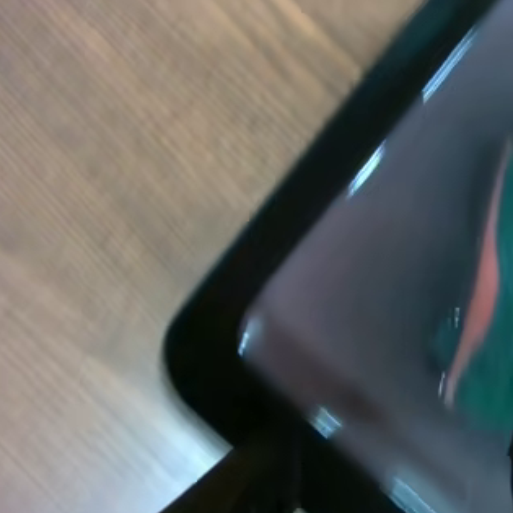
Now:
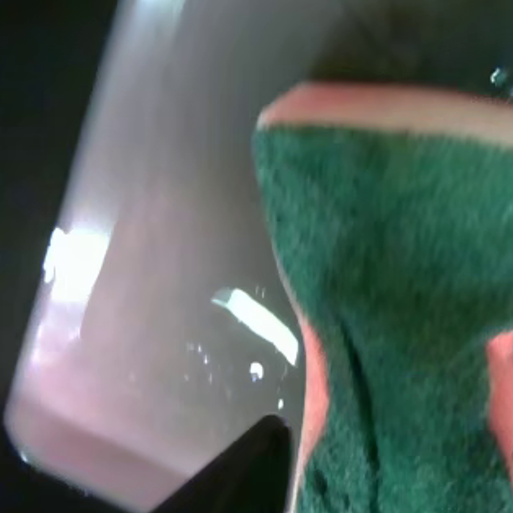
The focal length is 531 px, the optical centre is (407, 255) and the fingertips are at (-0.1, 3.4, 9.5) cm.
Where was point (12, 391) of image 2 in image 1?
[257, 295]
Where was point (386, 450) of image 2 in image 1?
out of view
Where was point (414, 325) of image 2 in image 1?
out of view
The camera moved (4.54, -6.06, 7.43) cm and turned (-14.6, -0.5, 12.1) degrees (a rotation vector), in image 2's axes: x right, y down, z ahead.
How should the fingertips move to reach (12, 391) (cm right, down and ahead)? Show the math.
Match in image 1: (257, 295)
Lens distortion: small
Without the rotation = (257, 295) rotated by (14.6, 0.5, -12.1) degrees = (259, 190)
Shift in x = 259 − 12 = 247 px
Pixels from centre = 259 − 407 = -148 px
Depth = (focal length × move right − pixels from centre × move ahead) / shift = (531 × 4.54 − (-148) × 7.43) / 247 = (2410.74 − (-1099.64)) / 247 = 3510.38 / 247 = 14.2 cm
Right of the camera ≈ -10.7 cm
Down from the camera ≈ 3.7 cm
From the fingertips = (right, down, depth) − fingertips = (-10.7, 3.7, 14.2) − (-0.1, 3.4, 9.5) = (-10.6, 0.3, 4.7) cm
Is that point where the fingertips would close? no
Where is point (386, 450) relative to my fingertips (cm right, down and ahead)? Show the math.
Match in image 1: out of view, so can't triangulate
Depth ≈ 9.7 cm
Right of the camera = (x − centre x) × depth / focal length = (386 − 407) × 9.7 / 531 = -0.4 cm
Down from the camera = (y − centre y) × depth / focal length = (450 − 255) × 9.7 / 531 = 3.6 cm
From the fingertips = (right, down, depth) − fingertips = (-0.4, 3.6, 9.7) − (-0.1, 3.4, 9.5) = (-0.3, 0.2, 0.2) cm
Is that point where the fingertips would close? yes
